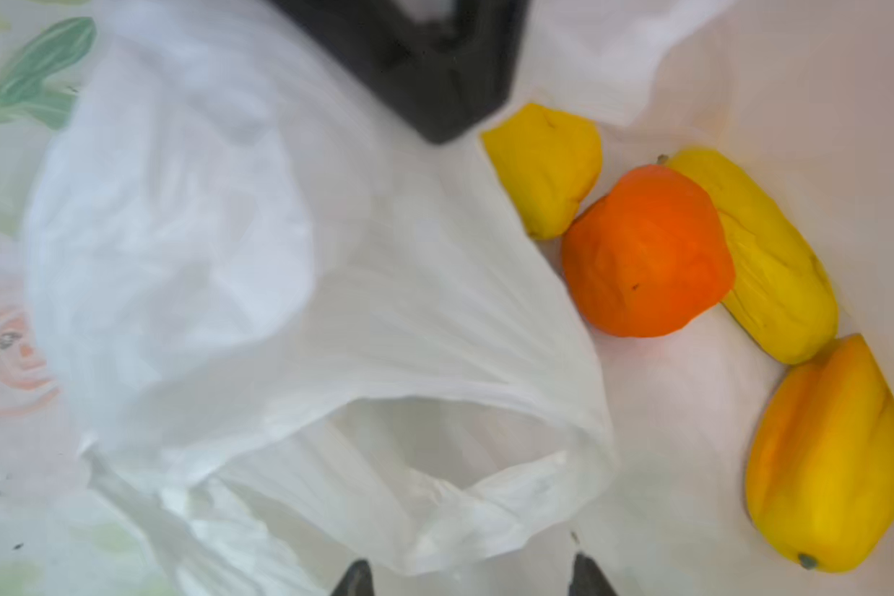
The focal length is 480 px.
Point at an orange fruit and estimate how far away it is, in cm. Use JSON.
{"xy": [646, 256], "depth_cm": 20.7}
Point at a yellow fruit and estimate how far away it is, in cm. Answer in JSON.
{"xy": [781, 302], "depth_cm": 25.3}
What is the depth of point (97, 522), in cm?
16.8
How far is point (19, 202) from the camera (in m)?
0.207
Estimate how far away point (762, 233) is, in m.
0.255
